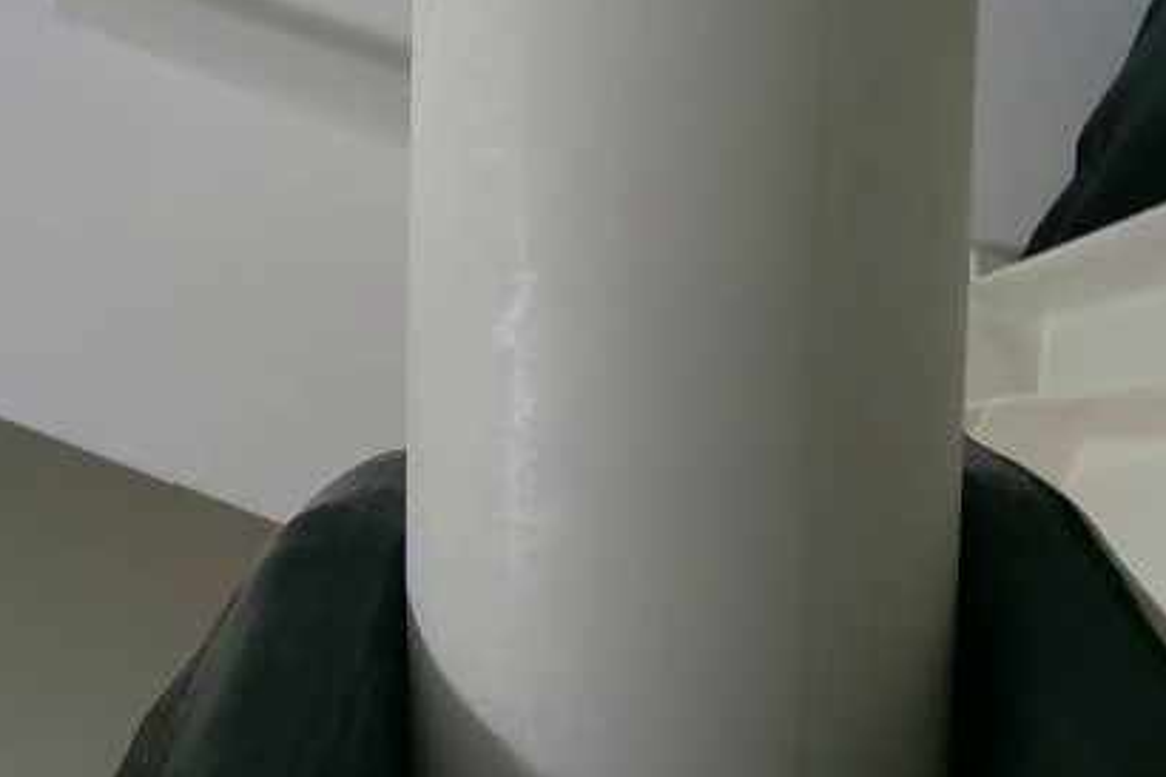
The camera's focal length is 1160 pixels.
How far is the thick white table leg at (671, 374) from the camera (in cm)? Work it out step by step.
Real size ≈ 3.1 cm
Edges: (412, 371), (958, 379)
Apparent size = √((958 - 412)² + (379 - 371)²) = 546 px
Distance = focal length × real size / apparent size = 1160 × 3.1 / 546 = 6.6 cm
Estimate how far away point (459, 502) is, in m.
0.065
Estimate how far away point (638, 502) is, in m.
0.060
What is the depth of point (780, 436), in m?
0.060
